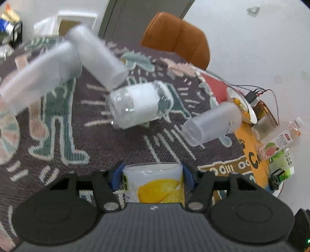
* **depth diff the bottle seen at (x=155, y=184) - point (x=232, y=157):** -22 cm
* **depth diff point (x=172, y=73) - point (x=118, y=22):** -77 cm
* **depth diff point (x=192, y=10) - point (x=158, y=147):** 90 cm
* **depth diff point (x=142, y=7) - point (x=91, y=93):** 86 cm
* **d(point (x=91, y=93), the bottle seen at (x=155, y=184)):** 22 cm
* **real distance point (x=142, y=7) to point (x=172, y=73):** 132 cm
